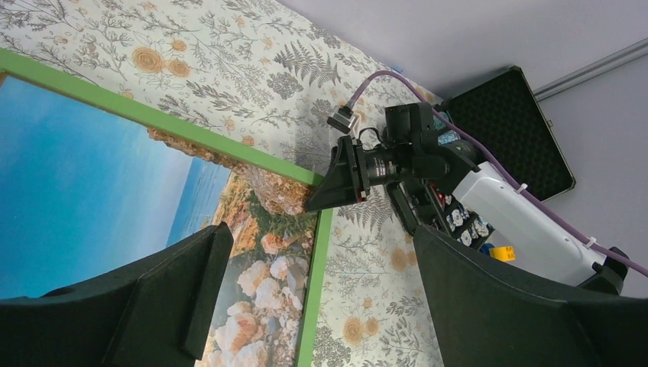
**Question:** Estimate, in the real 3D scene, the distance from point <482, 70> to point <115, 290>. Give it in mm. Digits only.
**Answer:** 931

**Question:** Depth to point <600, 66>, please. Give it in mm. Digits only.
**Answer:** 788

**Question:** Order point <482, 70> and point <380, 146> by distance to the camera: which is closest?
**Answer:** point <380, 146>

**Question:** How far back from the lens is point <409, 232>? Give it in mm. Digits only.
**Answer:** 668

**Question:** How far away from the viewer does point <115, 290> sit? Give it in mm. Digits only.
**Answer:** 72

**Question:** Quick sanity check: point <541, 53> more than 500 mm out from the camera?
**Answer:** yes

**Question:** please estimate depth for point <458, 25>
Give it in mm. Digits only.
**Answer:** 693

